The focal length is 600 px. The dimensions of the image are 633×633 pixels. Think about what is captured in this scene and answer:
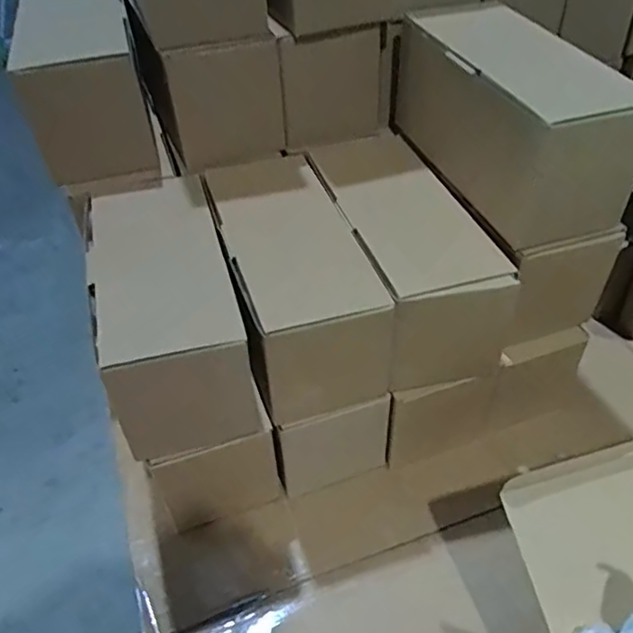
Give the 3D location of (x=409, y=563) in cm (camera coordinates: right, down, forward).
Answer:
(7.3, 19.4, 46.4)

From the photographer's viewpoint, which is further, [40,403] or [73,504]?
[40,403]

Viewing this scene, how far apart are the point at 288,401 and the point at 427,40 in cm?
30.3

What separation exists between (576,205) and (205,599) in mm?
395

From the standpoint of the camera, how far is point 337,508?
498 mm

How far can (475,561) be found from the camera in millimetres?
455

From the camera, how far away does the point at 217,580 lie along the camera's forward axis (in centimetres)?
45.9

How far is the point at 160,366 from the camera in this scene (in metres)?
0.369

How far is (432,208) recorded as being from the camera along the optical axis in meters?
0.543

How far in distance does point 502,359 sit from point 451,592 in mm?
185

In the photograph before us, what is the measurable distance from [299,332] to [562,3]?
0.456 metres

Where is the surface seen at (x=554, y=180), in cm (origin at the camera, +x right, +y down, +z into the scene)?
(15.8, -9.0, 40.0)

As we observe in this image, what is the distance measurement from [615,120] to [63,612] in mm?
1293

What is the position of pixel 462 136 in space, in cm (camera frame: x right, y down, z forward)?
(11.5, -14.1, 47.9)

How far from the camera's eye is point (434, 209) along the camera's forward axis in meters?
0.544

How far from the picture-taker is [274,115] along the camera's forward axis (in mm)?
556

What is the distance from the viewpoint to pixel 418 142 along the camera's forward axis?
536 millimetres

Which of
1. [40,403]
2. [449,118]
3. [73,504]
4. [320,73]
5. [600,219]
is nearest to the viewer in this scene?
[600,219]

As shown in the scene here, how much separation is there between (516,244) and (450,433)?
0.184 metres

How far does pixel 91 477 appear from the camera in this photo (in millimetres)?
1469

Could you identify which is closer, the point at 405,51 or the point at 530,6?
the point at 405,51

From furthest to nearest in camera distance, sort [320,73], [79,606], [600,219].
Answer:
[79,606] → [320,73] → [600,219]

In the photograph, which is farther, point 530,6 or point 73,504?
point 73,504
